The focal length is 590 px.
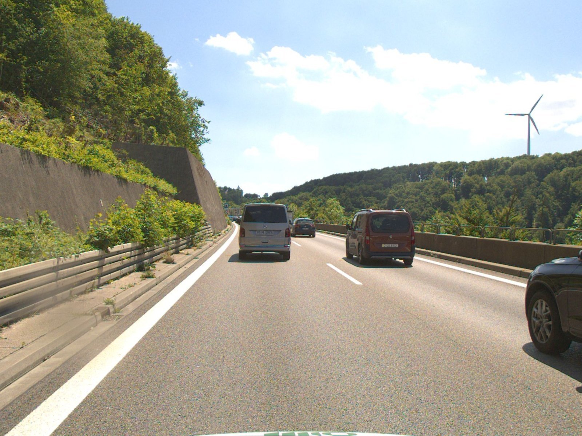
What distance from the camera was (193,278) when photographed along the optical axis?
47.8 ft

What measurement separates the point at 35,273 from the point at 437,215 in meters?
42.6

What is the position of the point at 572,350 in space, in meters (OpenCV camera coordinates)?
(3.06, 1.38, 6.44)

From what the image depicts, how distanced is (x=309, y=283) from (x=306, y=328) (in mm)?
5599

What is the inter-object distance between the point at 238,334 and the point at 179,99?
6040cm

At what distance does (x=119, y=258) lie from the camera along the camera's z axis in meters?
12.5

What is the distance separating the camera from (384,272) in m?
17.0

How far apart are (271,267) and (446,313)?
8882mm

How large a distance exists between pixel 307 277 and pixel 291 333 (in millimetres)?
7397

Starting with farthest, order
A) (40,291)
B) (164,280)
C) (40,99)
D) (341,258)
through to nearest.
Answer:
(40,99)
(341,258)
(164,280)
(40,291)

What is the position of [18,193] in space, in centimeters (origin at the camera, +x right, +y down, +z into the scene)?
(-569, -49, 1214)

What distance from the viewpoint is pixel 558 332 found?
6751mm

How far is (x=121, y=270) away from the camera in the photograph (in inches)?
500

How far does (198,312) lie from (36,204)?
5.84m

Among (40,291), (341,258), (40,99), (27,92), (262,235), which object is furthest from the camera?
(40,99)

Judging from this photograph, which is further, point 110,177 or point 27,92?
point 27,92

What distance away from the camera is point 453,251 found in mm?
23792

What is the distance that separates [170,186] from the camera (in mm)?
35035

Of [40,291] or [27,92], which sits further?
[27,92]

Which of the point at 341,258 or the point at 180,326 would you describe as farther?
the point at 341,258

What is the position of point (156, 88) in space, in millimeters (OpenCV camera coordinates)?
(-11511, -10588, 50144)

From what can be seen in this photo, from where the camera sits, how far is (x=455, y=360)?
6460 mm

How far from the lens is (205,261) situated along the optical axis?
774 inches
